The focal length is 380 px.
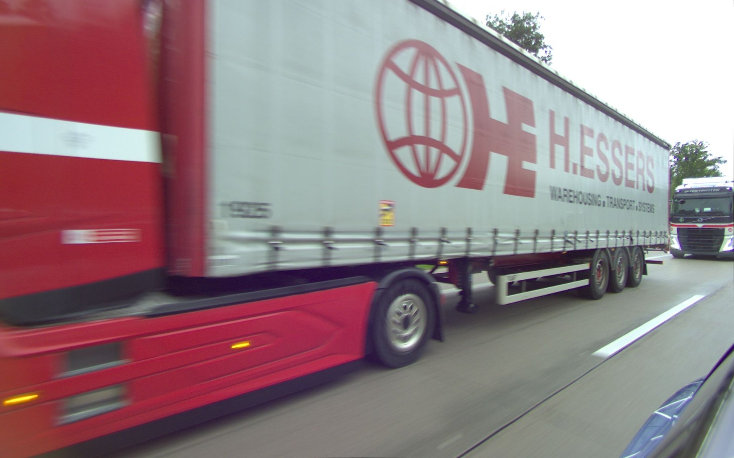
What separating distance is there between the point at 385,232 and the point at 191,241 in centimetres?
176

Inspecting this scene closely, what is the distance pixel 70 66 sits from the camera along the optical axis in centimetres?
217

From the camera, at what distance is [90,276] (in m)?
2.23

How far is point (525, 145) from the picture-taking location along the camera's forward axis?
5577 mm

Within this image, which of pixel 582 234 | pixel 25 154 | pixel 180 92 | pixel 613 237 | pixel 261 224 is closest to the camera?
pixel 25 154

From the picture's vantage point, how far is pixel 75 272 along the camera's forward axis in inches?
86.8

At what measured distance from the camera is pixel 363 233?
3.53 meters

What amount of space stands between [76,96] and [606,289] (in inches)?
361

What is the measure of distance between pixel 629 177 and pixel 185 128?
949cm

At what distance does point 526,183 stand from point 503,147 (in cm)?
77

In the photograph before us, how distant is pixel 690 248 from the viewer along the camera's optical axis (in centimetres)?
1827

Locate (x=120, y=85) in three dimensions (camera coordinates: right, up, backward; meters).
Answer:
(-1.47, 0.82, -2.31)

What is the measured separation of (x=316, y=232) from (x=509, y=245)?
10.6 ft

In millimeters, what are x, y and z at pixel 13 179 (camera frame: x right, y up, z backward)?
(-1847, 231, -2014)

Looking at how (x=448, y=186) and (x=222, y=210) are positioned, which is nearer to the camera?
(x=222, y=210)

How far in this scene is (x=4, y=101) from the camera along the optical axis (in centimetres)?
198

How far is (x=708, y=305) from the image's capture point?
712 centimetres

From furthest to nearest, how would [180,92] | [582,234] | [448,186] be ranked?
[582,234] → [448,186] → [180,92]

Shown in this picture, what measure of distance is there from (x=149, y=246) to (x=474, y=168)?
368cm

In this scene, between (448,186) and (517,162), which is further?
(517,162)

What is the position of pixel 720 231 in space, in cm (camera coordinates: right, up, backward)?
(1645, -29, -1742)

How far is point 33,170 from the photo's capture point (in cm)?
205

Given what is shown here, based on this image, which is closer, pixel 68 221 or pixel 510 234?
pixel 68 221
